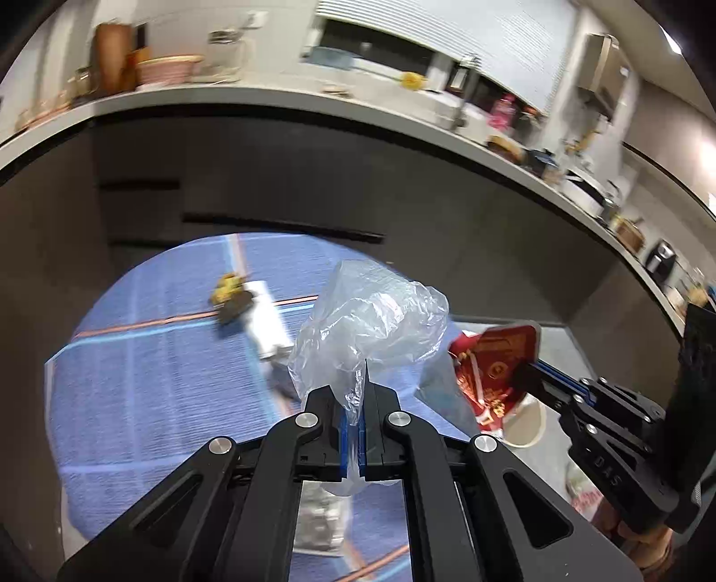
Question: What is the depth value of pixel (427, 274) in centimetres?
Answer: About 106.4 centimeters.

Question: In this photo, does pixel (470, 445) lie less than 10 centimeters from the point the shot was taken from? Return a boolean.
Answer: True

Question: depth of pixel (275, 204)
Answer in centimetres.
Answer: Estimated at 76.9 centimeters.

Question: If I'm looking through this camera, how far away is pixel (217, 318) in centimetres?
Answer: About 30.8 centimeters from the camera.

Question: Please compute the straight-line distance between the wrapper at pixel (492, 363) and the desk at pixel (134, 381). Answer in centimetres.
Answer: About 32.9 centimeters, straight-line.

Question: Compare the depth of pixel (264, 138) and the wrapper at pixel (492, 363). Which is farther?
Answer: Pixel (264, 138), I'd say.

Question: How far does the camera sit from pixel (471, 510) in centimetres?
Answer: Around 5.3 centimeters.

